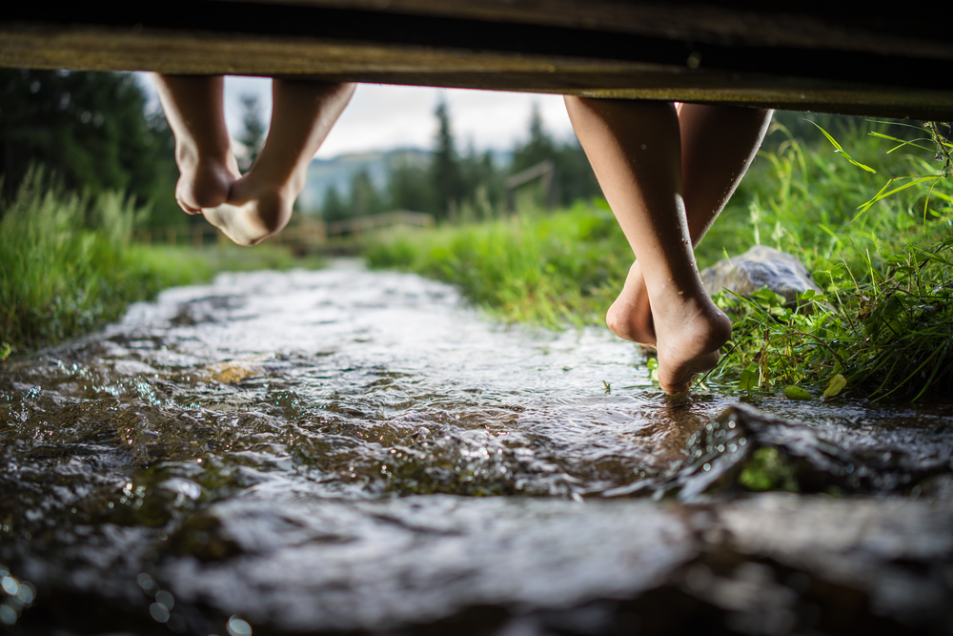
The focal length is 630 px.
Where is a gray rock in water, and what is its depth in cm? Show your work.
Location: (760, 274)
Edge pixels: (701, 272), (810, 276)
Size in pixels = √((810 - 701)² + (276 - 272)²) = 109 px
Actual size ≈ 20.0 cm
Depth = focal length · actual size / size in pixels = 630 · 20.0 / 109 = 115.6 cm
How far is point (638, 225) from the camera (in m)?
0.83
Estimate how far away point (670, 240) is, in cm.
82.6
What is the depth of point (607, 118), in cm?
83.3
